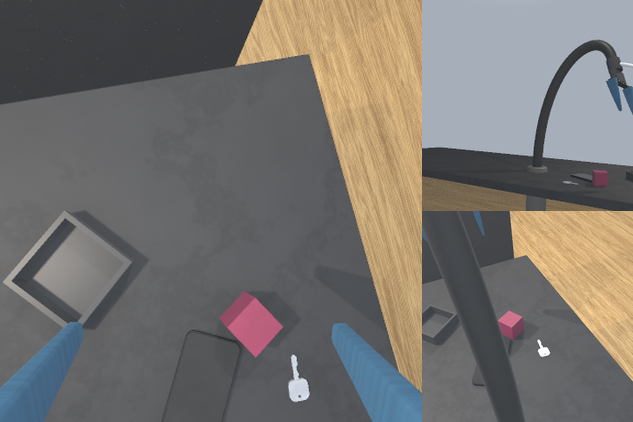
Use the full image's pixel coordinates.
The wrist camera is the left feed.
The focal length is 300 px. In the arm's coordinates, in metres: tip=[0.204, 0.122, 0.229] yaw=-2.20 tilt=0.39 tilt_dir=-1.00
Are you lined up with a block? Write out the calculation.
Block: pixel (251, 323)
Where the gripper would land: (176, 272)
Gap right in the image ~ 0.083 m
Gap up in the image ~ -0.055 m
Image right, in the arm's axes = (cos(yaw), sin(yaw)) = (cos(-2.20), sin(-2.20)) = (-0.589, -0.808)
Image up, in the arm's axes = (-sin(yaw), cos(yaw)) = (0.808, -0.589)
Move = gap right * image right + gap up * image up = 0.083 * (-0.589, -0.808) + (-0.055) * (0.808, -0.589) = (-0.093, -0.035) m
New position = tip + move = (0.204, 0.122) + (-0.093, -0.035) = (0.111, 0.087) m
Distance to move = sqrt((-0.093)**2 + (-0.035)**2) = 0.099 m
Lined up (within 0.02 m)? 0.099 >= 0.02, so no
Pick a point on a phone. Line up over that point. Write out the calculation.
Phone: pixel (202, 378)
Where the gripper would land: (176, 272)
Gap right in the image ~ 0.032 m
Gap up in the image ~ -0.127 m
Image right, in the arm's axes = (cos(yaw), sin(yaw)) = (cos(-2.20), sin(-2.20)) = (-0.589, -0.808)
Image up, in the arm's axes = (-sin(yaw), cos(yaw)) = (0.808, -0.589)
Move = gap right * image right + gap up * image up = 0.032 * (-0.589, -0.808) + (-0.127) * (0.808, -0.589) = (-0.121, 0.049) m
New position = tip + move = (0.204, 0.122) + (-0.121, 0.049) = (0.083, 0.171) m
Distance to move = sqrt((-0.121)**2 + 0.049**2) = 0.131 m
Lined up to begin with (within 0.02 m)? 0.131 >= 0.02, so no
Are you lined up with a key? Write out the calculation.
Key: pixel (297, 385)
Where the gripper would land: (176, 272)
Gap right in the image ~ 0.155 m
Gap up in the image ~ -0.145 m
Image right, in the arm's axes = (cos(yaw), sin(yaw)) = (cos(-2.20), sin(-2.20)) = (-0.589, -0.808)
Image up, in the arm's axes = (-sin(yaw), cos(yaw)) = (0.808, -0.589)
Move = gap right * image right + gap up * image up = 0.155 * (-0.589, -0.808) + (-0.145) * (0.808, -0.589) = (-0.208, -0.040) m
New position = tip + move = (0.204, 0.122) + (-0.208, -0.040) = (-0.004, 0.082) m
Distance to move = sqrt((-0.208)**2 + (-0.040)**2) = 0.212 m
Lined up (within 0.02 m)? 0.212 >= 0.02, so no
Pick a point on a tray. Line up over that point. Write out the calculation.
Tray: pixel (68, 270)
Where the gripper would land: (176, 272)
Gap right in the image ~ -0.131 m
Gap up in the image ~ 0.005 m
Image right, in the arm's axes = (cos(yaw), sin(yaw)) = (cos(-2.20), sin(-2.20)) = (-0.589, -0.808)
Image up, in the arm's axes = (-sin(yaw), cos(yaw)) = (0.808, -0.589)
Move = gap right * image right + gap up * image up = -0.131 * (-0.589, -0.808) + 0.005 * (0.808, -0.589) = (0.081, 0.103) m
New position = tip + move = (0.204, 0.122) + (0.081, 0.103) = (0.285, 0.225) m
Distance to move = sqrt(0.081**2 + 0.103**2) = 0.131 m
Lined up to begin with (within 0.02 m)? 0.131 >= 0.02, so no
